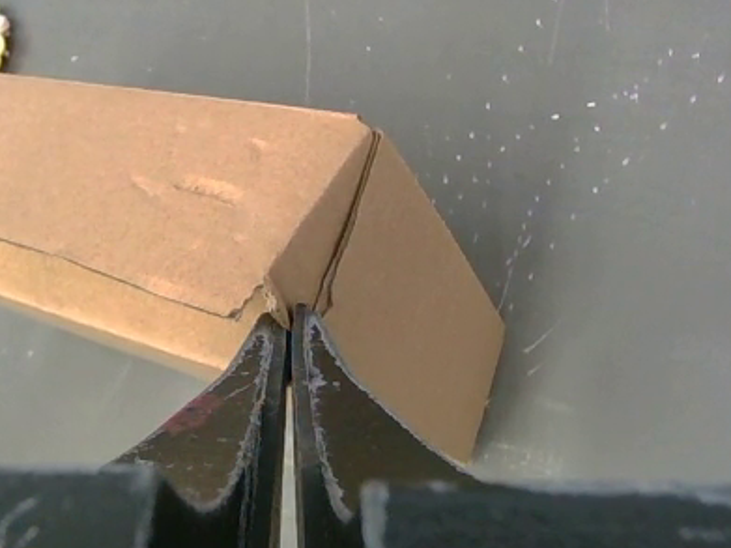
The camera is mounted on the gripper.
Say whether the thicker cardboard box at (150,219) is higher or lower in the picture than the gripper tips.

Higher

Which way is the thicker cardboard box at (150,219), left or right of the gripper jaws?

Left

